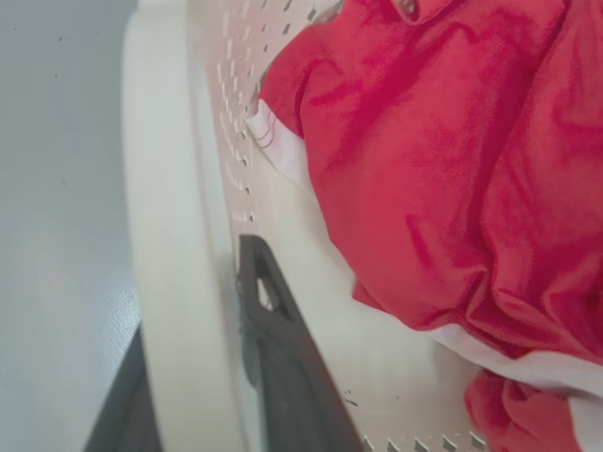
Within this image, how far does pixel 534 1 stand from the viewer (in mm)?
175

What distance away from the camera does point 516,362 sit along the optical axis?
17.2cm

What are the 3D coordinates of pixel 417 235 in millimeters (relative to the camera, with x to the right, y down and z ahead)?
(41, 3, 179)

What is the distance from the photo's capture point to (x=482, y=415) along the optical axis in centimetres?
17.6

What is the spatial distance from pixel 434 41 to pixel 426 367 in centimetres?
12.3

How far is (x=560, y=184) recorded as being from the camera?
0.177 m

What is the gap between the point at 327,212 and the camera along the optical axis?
181 millimetres

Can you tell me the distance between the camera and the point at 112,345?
184 millimetres

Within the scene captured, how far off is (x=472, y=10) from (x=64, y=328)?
0.646 feet

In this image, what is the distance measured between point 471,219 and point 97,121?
0.148 metres

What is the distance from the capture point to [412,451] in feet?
0.574

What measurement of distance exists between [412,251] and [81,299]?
0.424ft

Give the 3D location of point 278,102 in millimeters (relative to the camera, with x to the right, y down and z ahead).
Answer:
(-9, -47, 178)

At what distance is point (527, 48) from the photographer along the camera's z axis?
0.591 ft

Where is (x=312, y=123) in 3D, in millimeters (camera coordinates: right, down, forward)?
(3, -38, 178)

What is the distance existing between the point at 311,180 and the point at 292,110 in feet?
0.090

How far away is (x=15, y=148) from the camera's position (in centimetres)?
17.0

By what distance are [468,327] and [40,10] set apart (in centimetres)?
20.2
